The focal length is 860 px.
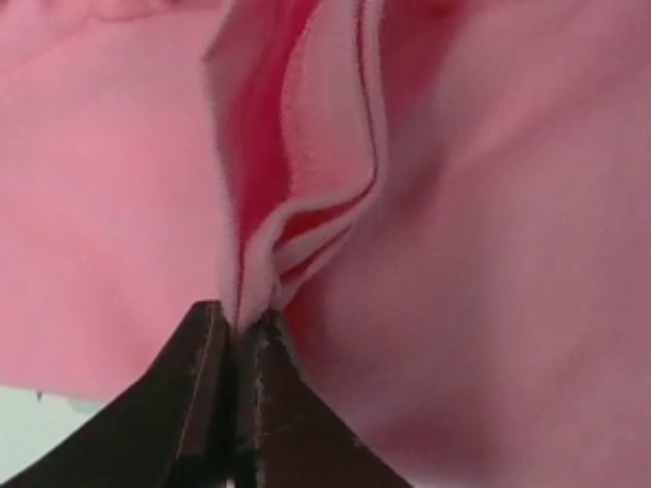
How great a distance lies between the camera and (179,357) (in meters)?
0.12

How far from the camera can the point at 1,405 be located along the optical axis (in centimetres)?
24.1

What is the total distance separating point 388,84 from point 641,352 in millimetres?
71

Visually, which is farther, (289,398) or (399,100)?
(399,100)

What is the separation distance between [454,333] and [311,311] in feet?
0.10

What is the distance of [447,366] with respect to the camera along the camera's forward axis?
0.18m

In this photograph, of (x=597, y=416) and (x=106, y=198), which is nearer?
(x=597, y=416)

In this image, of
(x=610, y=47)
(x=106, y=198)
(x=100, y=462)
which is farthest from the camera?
(x=106, y=198)

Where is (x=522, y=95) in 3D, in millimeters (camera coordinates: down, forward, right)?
(-28, 164, 37)

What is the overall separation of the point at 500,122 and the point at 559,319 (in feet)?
0.13

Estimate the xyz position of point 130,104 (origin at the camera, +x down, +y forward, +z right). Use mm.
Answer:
(-32, 196, -45)

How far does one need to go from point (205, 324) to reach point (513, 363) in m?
0.07

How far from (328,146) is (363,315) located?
0.04m

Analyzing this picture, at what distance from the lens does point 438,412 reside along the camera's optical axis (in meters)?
0.18

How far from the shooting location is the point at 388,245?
0.588 ft

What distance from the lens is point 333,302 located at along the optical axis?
0.602 ft

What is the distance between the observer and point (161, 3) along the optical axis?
0.616 ft

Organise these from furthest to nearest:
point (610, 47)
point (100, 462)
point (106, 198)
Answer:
point (106, 198), point (610, 47), point (100, 462)

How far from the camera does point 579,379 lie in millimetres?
172

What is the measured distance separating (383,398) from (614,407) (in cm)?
4.6

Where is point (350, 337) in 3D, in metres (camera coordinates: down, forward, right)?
(0.020, 0.184, 0.005)

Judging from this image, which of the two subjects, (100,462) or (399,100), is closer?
(100,462)

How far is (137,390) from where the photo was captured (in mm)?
103
